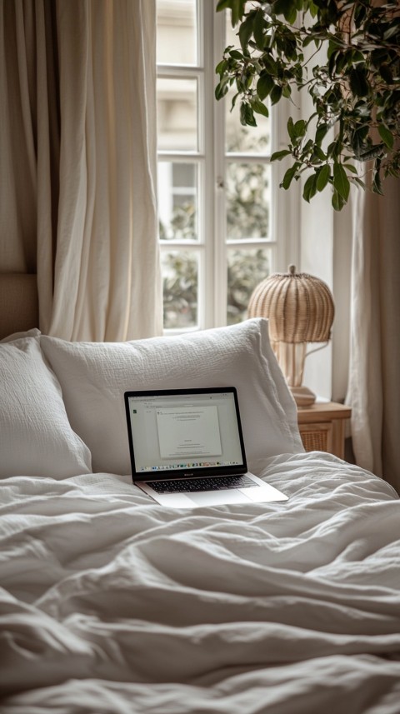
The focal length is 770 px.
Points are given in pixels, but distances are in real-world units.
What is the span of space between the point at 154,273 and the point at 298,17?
1.23 m

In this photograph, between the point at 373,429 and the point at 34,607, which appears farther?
the point at 373,429

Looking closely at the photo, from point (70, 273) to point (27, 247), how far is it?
0.20 m

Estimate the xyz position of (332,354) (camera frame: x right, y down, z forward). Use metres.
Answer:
(0.52, -0.01, 3.02)

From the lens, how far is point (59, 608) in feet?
3.85

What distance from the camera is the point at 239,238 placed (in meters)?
3.05

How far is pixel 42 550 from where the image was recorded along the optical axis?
4.34 feet

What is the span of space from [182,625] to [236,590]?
113mm

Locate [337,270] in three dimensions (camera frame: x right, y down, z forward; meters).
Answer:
(0.53, -0.34, 2.98)

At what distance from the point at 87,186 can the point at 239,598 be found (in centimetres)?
167

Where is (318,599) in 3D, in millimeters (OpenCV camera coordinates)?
(180, 368, 1164)

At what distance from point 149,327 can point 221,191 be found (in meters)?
0.69

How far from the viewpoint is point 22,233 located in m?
2.50

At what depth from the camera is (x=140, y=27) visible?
2.51 metres

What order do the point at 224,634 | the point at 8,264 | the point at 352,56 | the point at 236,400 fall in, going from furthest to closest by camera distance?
the point at 8,264, the point at 236,400, the point at 352,56, the point at 224,634

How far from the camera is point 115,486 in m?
1.82

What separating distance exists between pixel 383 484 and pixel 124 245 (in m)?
1.22

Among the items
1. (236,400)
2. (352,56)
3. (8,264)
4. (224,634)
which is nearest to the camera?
(224,634)

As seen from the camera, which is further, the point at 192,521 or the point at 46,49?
the point at 46,49

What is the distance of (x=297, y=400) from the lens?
270 cm

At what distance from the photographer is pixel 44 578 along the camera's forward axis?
1.27 metres

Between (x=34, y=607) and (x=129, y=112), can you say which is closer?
(x=34, y=607)

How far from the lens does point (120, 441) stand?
6.62ft
